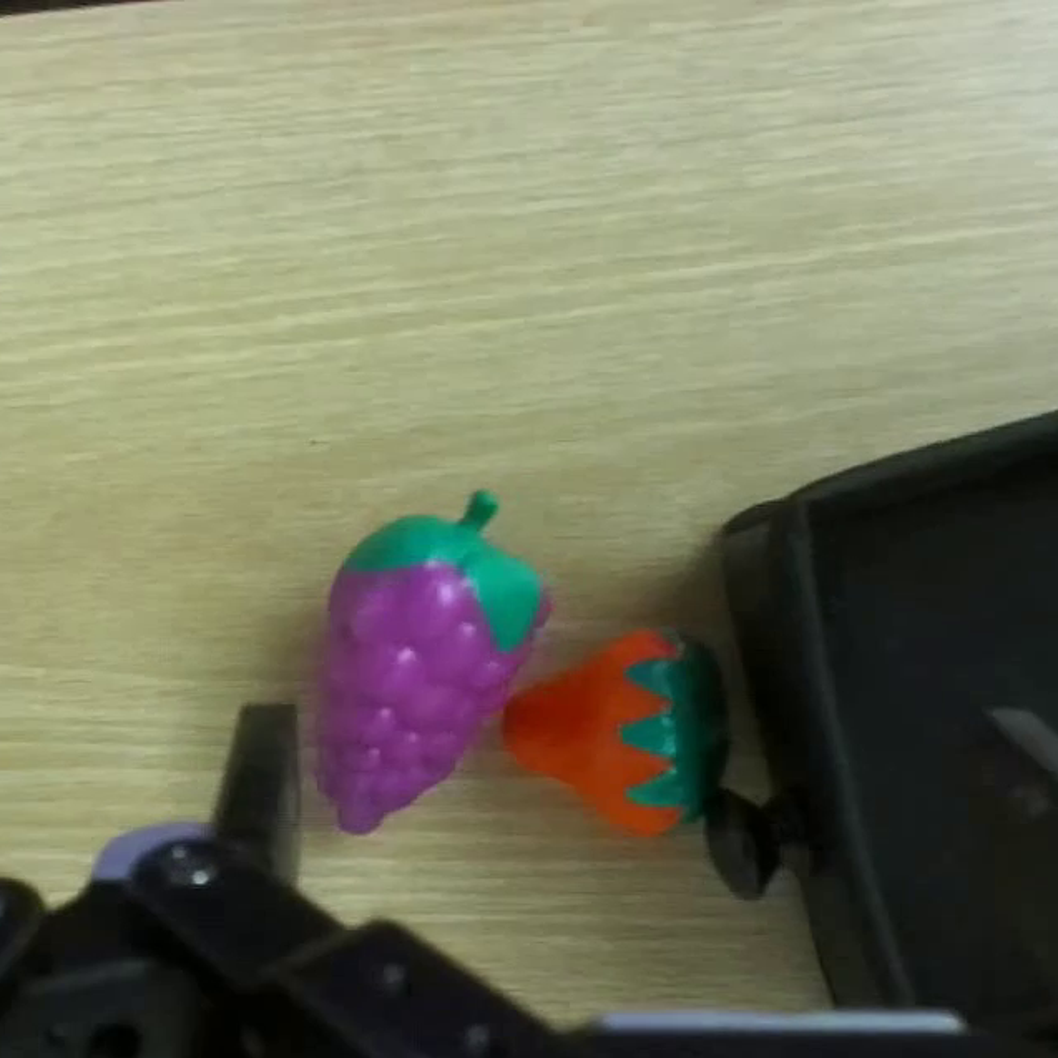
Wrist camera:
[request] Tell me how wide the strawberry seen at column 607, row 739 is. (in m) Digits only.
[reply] 0.04
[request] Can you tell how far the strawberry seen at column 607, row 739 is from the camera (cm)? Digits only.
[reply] 26
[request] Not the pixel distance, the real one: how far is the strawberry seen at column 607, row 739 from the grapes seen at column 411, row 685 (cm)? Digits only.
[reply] 5
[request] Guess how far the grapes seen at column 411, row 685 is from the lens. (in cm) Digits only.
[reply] 24
